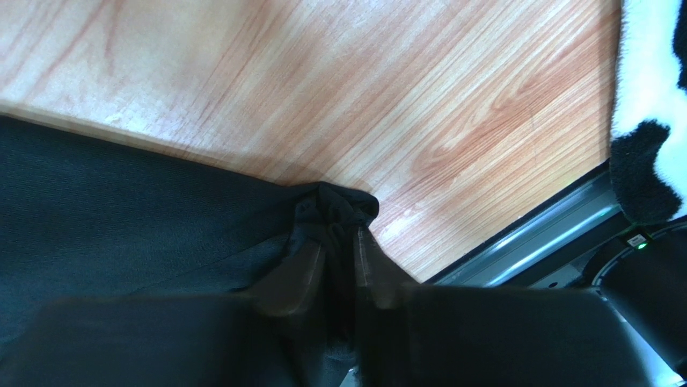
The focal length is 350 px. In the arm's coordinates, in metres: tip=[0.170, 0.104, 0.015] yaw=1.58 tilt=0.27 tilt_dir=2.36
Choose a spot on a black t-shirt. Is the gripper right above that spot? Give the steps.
Black t-shirt: pixel (334, 209)
Where the gripper would land: (334, 221)
Error right in the picture: about -0.002 m
Error up in the picture: about 0.015 m
Picture right, in the arm's axes = (cos(yaw), sin(yaw)) = (cos(1.58), sin(1.58)) = (-0.009, 1.000)
Picture up, in the arm's axes = (-sin(yaw), cos(yaw)) = (-1.000, -0.009)
Move = error right * picture right + error up * picture up = -0.002 * (-0.009, 1.000) + 0.015 * (-1.000, -0.009) = (-0.015, -0.002) m
Goal = tip + move = (0.170, 0.104) + (-0.015, -0.002) = (0.155, 0.102) m
Distance to move = sqrt((-0.015)^2 + (-0.002)^2) = 0.015 m
Lined up (within 0.02 m)? 0.015 < 0.02, so yes
